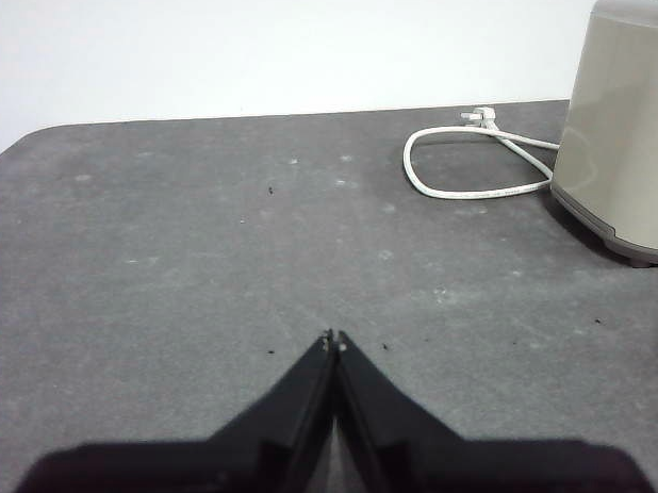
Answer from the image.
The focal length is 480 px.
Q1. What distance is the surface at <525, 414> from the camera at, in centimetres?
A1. About 26.0 cm

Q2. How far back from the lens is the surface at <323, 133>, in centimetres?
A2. About 67.3 cm

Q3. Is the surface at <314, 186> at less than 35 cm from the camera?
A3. No

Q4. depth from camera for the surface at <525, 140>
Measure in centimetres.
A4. About 61.2 cm

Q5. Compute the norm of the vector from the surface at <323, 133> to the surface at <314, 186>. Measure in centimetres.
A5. About 17.6 cm

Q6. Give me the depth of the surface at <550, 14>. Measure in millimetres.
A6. About 734 mm

